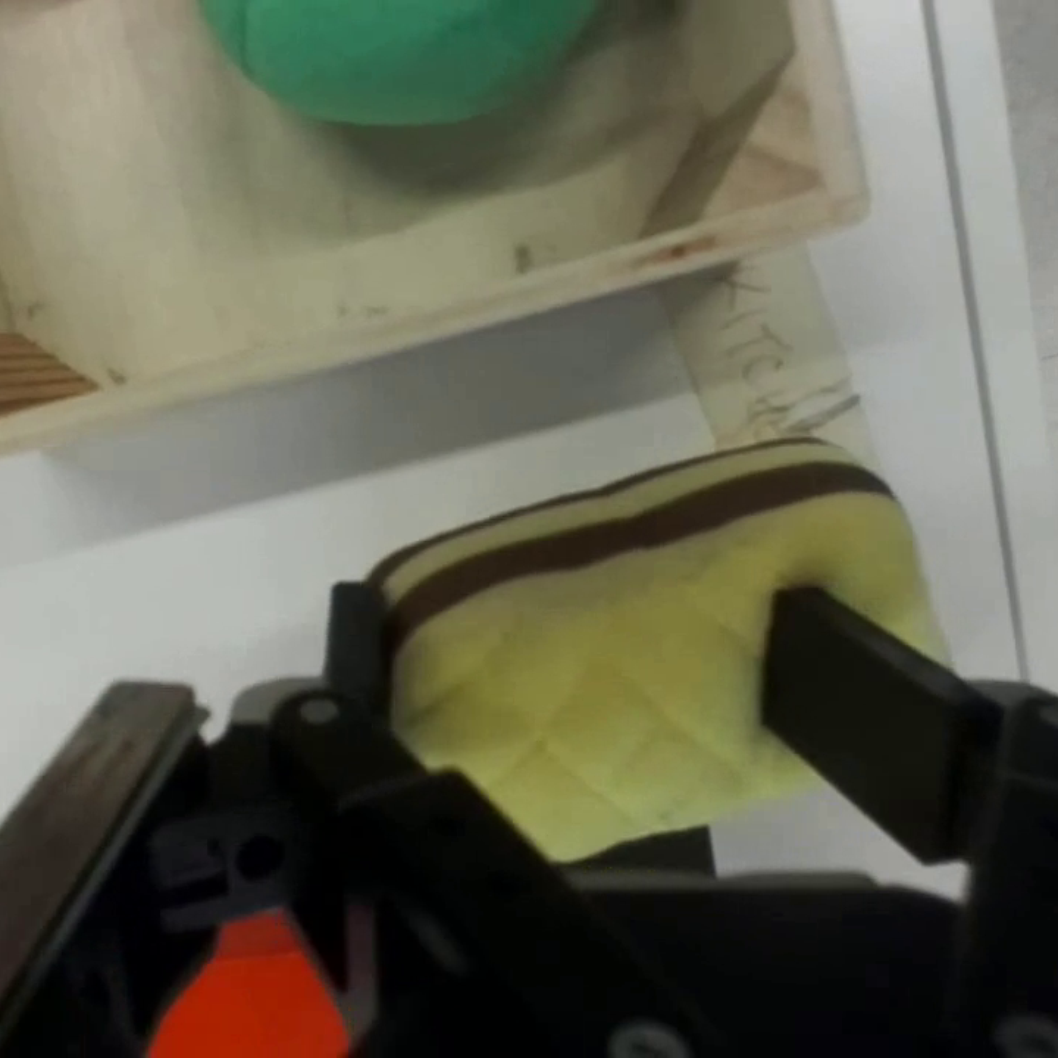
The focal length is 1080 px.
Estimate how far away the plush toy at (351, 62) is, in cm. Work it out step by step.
Real size ≈ 4.5 cm
Edges: (237, 62), (560, 62)
Size in the image = 560 - 237 = 323 px
Distance from the camera = focal length * real size / size in the image = 1080 * 4.5 / 323 = 15.0 cm
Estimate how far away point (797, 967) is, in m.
0.09
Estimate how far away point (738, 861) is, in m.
0.20
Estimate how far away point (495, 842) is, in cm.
9.2
